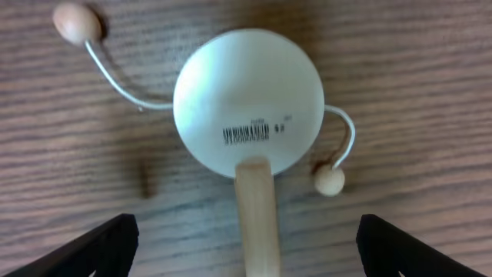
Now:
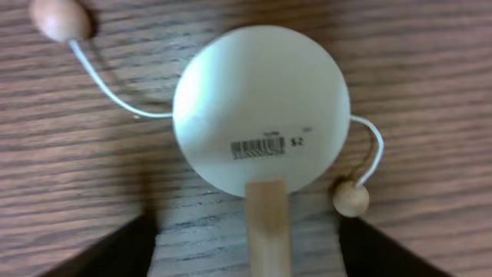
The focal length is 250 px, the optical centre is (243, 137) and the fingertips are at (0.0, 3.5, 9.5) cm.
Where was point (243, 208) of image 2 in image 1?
[234, 189]
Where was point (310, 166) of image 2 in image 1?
[291, 149]
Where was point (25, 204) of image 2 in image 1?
[40, 189]
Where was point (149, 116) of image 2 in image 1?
[151, 107]
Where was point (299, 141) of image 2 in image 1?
[281, 127]
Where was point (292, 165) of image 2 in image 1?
[276, 149]
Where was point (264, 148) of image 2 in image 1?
[251, 134]
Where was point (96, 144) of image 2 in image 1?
[105, 133]
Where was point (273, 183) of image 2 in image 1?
[260, 164]
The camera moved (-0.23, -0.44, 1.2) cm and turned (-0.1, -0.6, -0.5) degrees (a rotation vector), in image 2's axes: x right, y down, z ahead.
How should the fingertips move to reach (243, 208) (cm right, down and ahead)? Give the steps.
Match in image 1: (234, 189)
Lens distortion: small
With the camera's turn undone = (234, 189) rotated by (0.1, 0.6, 0.5) degrees = (236, 188)
Shift in y = 188 - 208 = -20 px
Pixels from centre = 188 - 137 = 51 px
Depth = (focal length · move down - pixels from centre · move ahead) / shift = (250 · (-0.44) - 51 · 1.2) / (-20) = (-110 - 61.2) / (-20) = -171.2 / (-20) = 8.6 cm
Right of the camera = (x - centre x) · depth / focal length = (243 - 243) · 8.6 / 250 = 0.0 cm
Down from the camera = (y - centre y) · depth / focal length = (208 - 137) · 8.6 / 250 = 2.4 cm
From the fingertips = (right, down, depth) - fingertips = (0.0, 2.4, 8.6) - (0.0, 3.5, 9.5) = (0.0, -1.1, -0.9) cm
Between the fingers? maybe
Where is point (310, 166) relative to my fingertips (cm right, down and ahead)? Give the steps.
Match in image 1: (291, 149)
Lens distortion: small
With the camera's turn undone = (291, 149) rotated by (0.1, 0.6, 0.5) degrees = (294, 149)
Shift in y = 149 - 166 = -17 px
Pixels from centre = 149 - 137 = 12 px
Depth = (focal length · move down - pixels from centre · move ahead) / shift = (250 · (-0.44) - 12 · 1.2) / (-17) = (-110 - 14.4) / (-17) = -124.4 / (-17) = 7.3 cm
Right of the camera = (x - centre x) · depth / focal length = (310 - 243) · 7.3 / 250 = 2.0 cm
Down from the camera = (y - centre y) · depth / focal length = (166 - 137) · 7.3 / 250 = 0.8 cm
From the fingertips = (right, down, depth) - fingertips = (2.0, 0.8, 7.3) - (0.0, 3.5, 9.5) = (2.0, -2.7, -2.2) cm
Between the fingers? no
